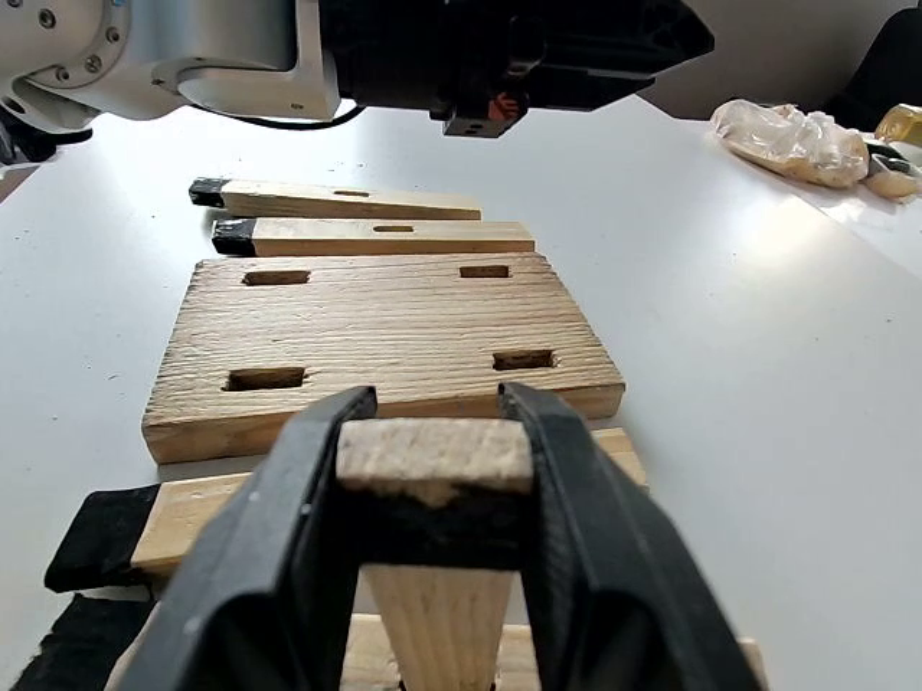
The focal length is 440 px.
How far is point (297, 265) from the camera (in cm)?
26.8
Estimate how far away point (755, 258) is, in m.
0.378
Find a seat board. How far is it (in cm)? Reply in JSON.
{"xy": [388, 337], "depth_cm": 23.3}
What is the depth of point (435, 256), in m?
0.293
